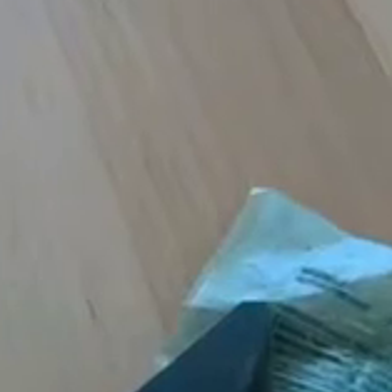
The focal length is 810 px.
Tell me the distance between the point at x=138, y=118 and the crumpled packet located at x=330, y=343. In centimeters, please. Close to 4.6 centimeters.
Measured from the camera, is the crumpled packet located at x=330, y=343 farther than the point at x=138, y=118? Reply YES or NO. NO
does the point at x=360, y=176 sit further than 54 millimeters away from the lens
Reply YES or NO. YES
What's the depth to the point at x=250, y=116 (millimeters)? Roughly 124 millimeters.
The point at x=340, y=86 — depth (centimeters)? 12.6 centimeters.
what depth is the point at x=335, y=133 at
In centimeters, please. Somewhere near 12.2 centimeters.
